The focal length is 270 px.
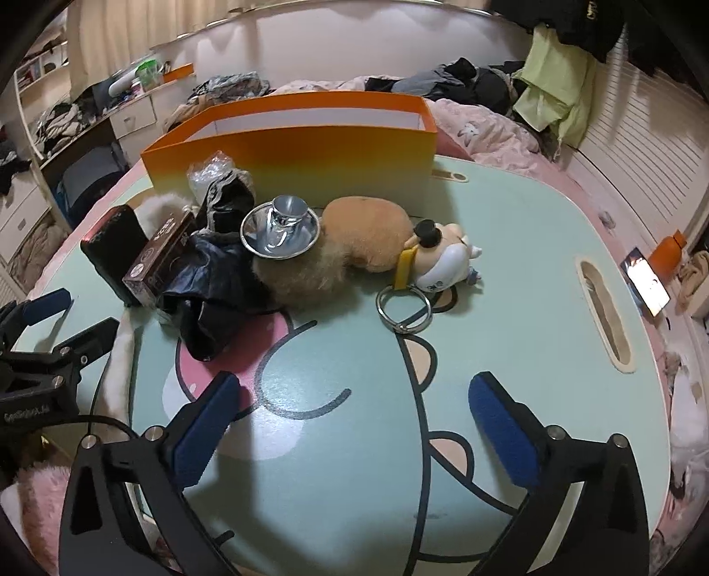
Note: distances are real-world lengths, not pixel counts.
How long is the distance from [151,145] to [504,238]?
0.309 metres

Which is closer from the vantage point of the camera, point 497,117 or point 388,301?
point 388,301

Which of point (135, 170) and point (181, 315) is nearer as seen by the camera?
point (181, 315)

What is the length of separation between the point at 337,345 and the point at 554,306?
5.47 inches

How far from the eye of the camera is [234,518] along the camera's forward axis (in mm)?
76

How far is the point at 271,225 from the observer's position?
0.388 feet

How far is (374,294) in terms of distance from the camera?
0.147 m

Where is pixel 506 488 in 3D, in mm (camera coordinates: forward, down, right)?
(82, 82, 67)

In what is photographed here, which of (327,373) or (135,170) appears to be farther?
(135,170)

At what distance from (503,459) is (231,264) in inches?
5.29

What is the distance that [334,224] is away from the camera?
0.464 feet

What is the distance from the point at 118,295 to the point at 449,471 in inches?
8.45

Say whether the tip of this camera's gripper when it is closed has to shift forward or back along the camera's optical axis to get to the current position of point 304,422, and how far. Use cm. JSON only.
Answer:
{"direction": "back", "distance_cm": 2.4}

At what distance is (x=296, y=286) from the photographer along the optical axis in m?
0.122

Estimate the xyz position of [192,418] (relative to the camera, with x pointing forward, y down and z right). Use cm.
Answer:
(7.2, 4.0, -5.3)

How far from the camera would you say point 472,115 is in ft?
1.847

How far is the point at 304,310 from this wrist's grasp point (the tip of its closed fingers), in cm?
4.1

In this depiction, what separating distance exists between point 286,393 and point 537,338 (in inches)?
5.34

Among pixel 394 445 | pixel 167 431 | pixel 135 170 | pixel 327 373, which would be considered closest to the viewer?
pixel 167 431

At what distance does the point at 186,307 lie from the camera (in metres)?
0.101

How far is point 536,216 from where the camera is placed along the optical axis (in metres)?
0.201

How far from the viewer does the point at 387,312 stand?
5.50 inches

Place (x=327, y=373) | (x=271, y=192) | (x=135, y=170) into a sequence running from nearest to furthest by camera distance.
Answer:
1. (x=327, y=373)
2. (x=271, y=192)
3. (x=135, y=170)

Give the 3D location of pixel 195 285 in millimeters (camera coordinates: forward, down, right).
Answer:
(103, -5, -67)

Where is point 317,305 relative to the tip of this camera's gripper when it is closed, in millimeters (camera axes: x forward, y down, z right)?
(13, -32, -19)

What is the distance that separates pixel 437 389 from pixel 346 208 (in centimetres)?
10.3

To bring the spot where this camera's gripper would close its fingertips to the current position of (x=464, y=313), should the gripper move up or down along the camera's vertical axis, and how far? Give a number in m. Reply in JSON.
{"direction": "up", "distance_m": 0.028}
